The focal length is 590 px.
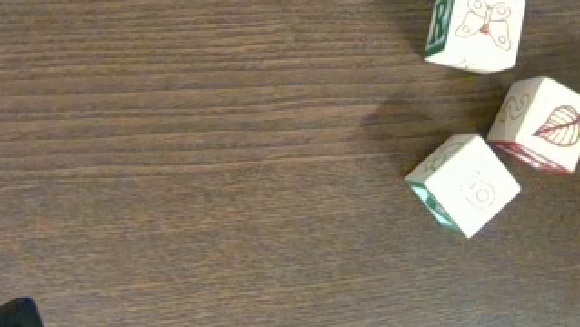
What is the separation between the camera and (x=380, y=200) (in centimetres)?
26.1

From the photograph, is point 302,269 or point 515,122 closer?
point 515,122

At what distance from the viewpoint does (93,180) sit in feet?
0.825

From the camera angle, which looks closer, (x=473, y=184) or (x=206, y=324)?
(x=473, y=184)

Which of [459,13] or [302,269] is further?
[302,269]

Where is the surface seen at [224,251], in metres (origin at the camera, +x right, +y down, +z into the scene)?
(-0.027, 0.037, 0.256)

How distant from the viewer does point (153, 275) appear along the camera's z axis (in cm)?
25.4

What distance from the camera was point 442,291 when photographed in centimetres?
26.4

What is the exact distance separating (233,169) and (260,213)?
22 millimetres

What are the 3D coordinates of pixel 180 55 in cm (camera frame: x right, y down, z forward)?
(-4.6, -4.6, 25.3)

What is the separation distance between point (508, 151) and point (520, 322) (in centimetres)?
7.9

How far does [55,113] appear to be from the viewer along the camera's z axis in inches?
9.83

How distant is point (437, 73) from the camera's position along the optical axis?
26.2 centimetres

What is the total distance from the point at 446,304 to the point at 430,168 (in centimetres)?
6.6

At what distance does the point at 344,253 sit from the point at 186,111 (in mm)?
91

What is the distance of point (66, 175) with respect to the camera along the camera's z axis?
251 millimetres

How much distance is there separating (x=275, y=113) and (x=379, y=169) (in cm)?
5.2

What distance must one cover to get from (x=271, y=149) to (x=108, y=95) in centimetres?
7.2

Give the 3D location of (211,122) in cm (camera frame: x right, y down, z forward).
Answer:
(-3.3, -1.8, 25.5)

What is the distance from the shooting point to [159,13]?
25.2 cm

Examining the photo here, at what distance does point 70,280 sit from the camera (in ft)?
0.826
